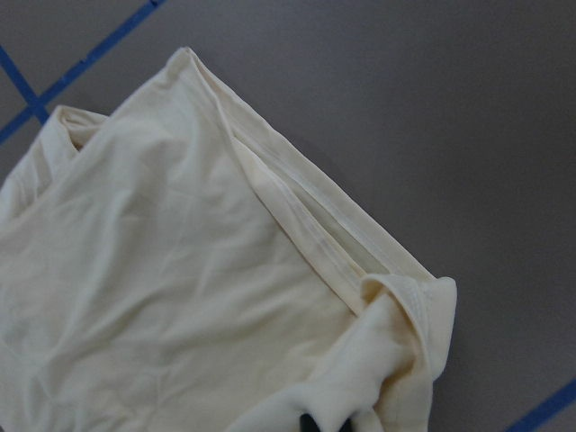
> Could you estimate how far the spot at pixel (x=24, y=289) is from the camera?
It's roughly 0.310 m from the lens.
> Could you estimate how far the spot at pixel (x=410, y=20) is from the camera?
It's roughly 0.296 m from the lens.
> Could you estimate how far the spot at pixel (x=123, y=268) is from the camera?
It's roughly 0.297 m from the lens.
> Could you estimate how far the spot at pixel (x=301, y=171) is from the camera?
It's roughly 0.281 m from the lens.
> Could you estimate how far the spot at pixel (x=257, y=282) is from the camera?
It's roughly 0.277 m from the lens.
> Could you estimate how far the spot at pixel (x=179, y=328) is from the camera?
It's roughly 0.282 m from the lens.
